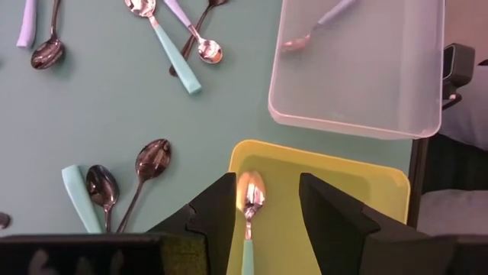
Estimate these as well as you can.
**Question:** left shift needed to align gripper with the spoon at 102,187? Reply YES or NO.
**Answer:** YES.

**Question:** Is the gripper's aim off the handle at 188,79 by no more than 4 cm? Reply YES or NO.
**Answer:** NO.

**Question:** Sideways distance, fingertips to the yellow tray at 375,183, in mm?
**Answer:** Right by 150 mm.

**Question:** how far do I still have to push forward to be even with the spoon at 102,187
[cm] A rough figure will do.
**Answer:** 16 cm.

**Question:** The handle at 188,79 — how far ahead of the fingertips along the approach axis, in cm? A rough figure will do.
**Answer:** 23 cm.

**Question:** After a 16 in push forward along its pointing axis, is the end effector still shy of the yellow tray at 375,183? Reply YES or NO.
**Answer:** NO.

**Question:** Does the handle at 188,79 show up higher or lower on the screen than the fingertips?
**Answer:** Higher.

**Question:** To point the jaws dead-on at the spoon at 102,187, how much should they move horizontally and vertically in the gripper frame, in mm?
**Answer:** Left by 186 mm; down by 102 mm.

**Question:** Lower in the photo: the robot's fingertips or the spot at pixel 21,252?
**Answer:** The spot at pixel 21,252.

